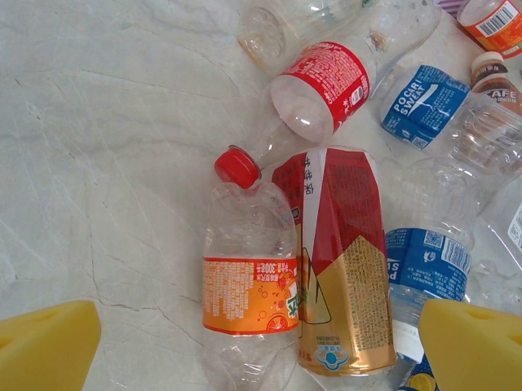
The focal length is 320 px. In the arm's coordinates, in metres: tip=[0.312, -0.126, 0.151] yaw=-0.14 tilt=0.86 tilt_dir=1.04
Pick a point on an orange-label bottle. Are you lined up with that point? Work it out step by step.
Orange-label bottle: at (245, 301)
Going straight down, the gripper lands at: (174, 308)
Error right in the picture ~ 0.029 m
Error up in the picture ~ 0.004 m
Picture right, in the arm's axes = (cos(yaw), sin(yaw)) = (cos(-0.14), sin(-0.14)) = (0.990, -0.140)
Picture up, in the arm's axes = (-sin(yaw), cos(yaw)) = (0.140, 0.990)
Move = error right * picture right + error up * picture up = 0.029 * (0.990, -0.140) + 0.004 * (0.140, 0.990) = (0.029, 0.000) m
Target = tip + move = (0.312, -0.126) + (0.029, 0.000) = (0.341, -0.126) m
Distance to move = sqrt(0.029**2 + 0.000**2) = 0.029 m
Lined up (within 0.02 m)? 0.029 >= 0.02, so no
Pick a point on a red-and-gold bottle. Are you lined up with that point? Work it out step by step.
Red-and-gold bottle: at (342, 269)
Going straight down, the gripper lands at: (174, 308)
Error right in the picture ~ 0.084 m
Error up in the picture ~ 0.022 m
Picture right, in the arm's axes = (cos(yaw), sin(yaw)) = (cos(-0.14), sin(-0.14)) = (0.990, -0.140)
Picture up, in the arm's axes = (-sin(yaw), cos(yaw)) = (0.140, 0.990)
Move = error right * picture right + error up * picture up = 0.084 * (0.990, -0.140) + 0.022 * (0.140, 0.990) = (0.086, 0.010) m
Target = tip + move = (0.312, -0.126) + (0.086, 0.010) = (0.398, -0.116) m
Distance to move = sqrt(0.086**2 + 0.010**2) = 0.087 m
Lined up (within 0.02 m)? 0.087 >= 0.02, so no
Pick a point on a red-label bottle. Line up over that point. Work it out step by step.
Red-label bottle: at (318, 81)
Going straight down, the gripper lands at: (174, 308)
Error right in the picture ~ 0.074 m
Error up in the picture ~ 0.149 m
Picture right, in the arm's axes = (cos(yaw), sin(yaw)) = (cos(-0.14), sin(-0.14)) = (0.990, -0.140)
Picture up, in the arm's axes = (-sin(yaw), cos(yaw)) = (0.140, 0.990)
Move = error right * picture right + error up * picture up = 0.074 * (0.990, -0.140) + 0.149 * (0.140, 0.990) = (0.094, 0.137) m
Target = tip + move = (0.312, -0.126) + (0.094, 0.137) = (0.406, 0.011) m
Distance to move = sqrt(0.094**2 + 0.137**2) = 0.166 m
Lined up before the move (within 0.02 m)? 0.166 >= 0.02, so no
